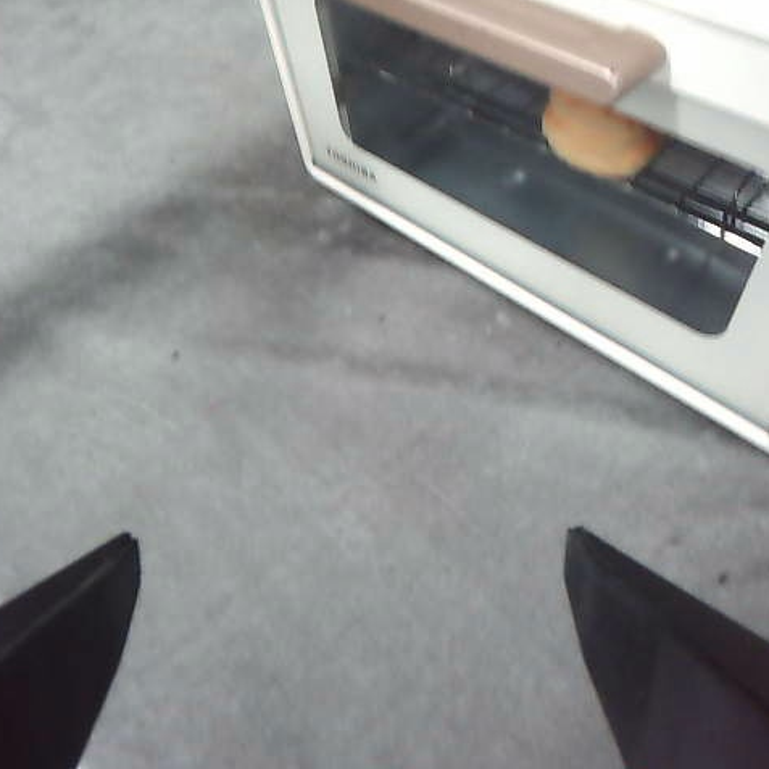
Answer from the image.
how far up or down should you move the gripper, in its own frame, to line up on the bread?
Answer: Up: 5.6 centimeters
How far in the gripper's pointing direction does the bread lie beyond the fingertips?
Answer: 21.4 centimeters
Give the lateral move that would center the gripper on the bread.
Answer: Right: 10.3 centimeters
